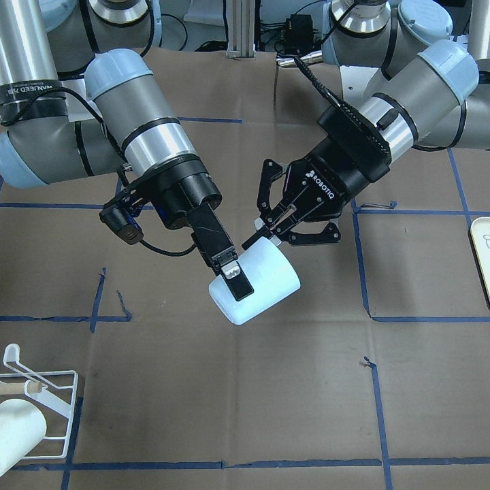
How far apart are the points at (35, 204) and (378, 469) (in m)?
0.80
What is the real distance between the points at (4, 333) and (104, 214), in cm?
46.5
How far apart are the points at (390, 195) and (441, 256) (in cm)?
16.7
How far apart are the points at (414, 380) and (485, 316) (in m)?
0.19
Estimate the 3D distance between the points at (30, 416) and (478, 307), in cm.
76.3
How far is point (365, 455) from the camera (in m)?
0.75
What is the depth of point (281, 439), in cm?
75.7
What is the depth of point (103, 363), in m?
0.80
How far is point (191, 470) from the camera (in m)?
0.73
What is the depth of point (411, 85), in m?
0.53
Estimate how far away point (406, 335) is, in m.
0.86
